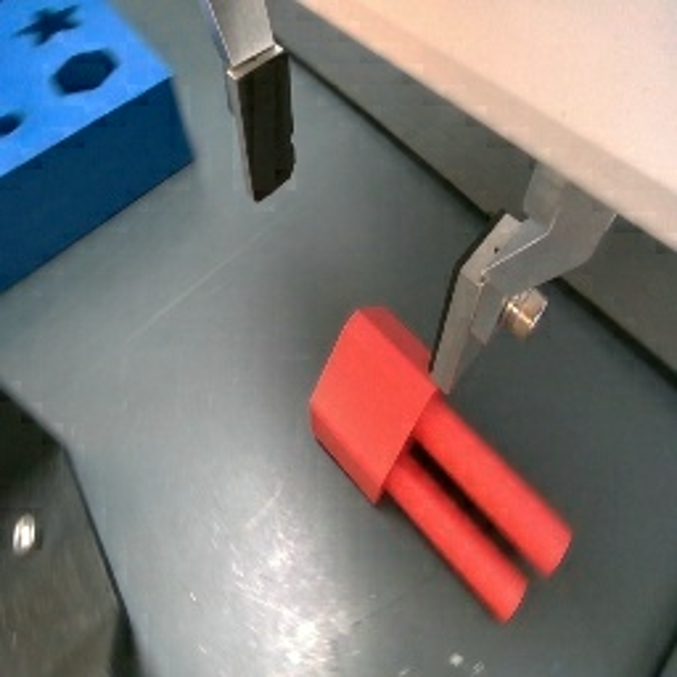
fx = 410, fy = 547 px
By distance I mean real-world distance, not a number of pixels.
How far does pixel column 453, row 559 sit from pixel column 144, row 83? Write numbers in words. twenty-seven centimetres
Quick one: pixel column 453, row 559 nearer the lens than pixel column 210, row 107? yes
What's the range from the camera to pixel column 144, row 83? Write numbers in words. twenty-six centimetres
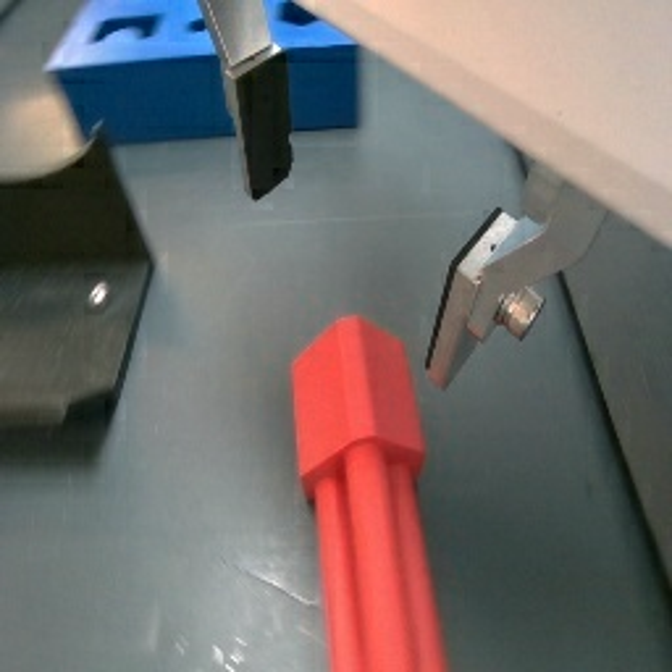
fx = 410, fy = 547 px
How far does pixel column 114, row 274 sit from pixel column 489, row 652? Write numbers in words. twenty-five centimetres
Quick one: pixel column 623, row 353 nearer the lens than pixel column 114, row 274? yes
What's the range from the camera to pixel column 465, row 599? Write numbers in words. seventeen centimetres
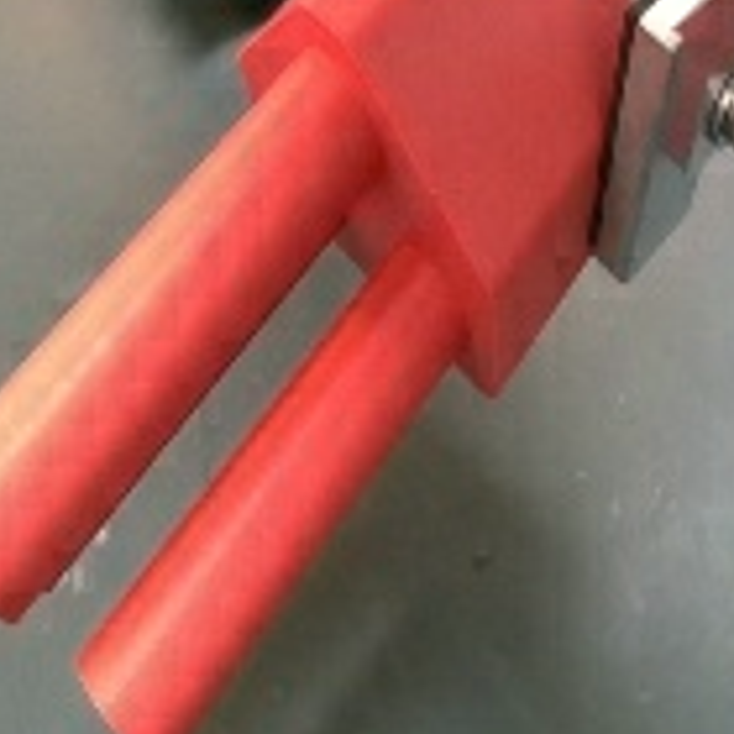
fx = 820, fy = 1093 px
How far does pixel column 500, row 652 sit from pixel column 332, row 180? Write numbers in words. nine centimetres
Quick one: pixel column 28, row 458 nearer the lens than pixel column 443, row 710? yes
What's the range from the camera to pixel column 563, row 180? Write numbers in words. twelve centimetres
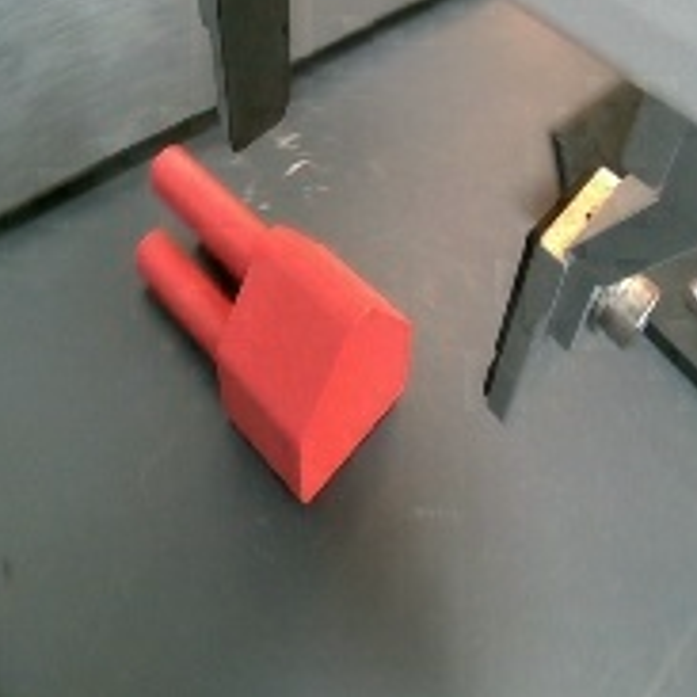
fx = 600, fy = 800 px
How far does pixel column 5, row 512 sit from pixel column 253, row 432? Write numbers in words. eight centimetres
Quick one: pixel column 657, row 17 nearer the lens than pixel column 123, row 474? yes
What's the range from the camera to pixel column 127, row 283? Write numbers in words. twenty-four centimetres
